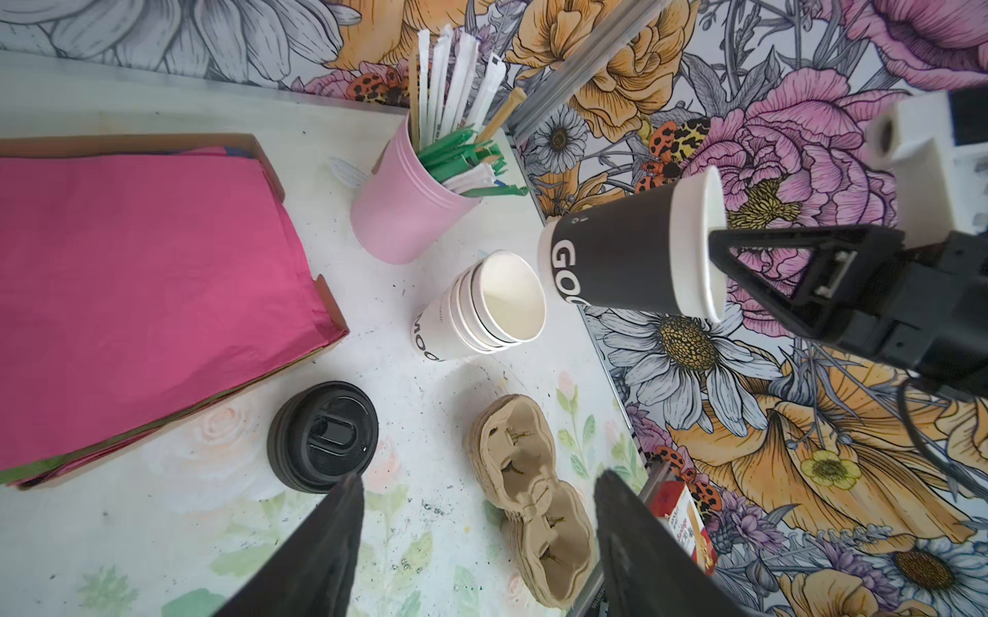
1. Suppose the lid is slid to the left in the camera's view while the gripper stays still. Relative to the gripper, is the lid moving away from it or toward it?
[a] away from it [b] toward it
[a] away from it
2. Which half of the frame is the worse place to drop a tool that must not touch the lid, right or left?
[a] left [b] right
[a] left
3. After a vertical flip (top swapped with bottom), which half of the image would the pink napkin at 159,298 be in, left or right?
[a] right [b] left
[b] left
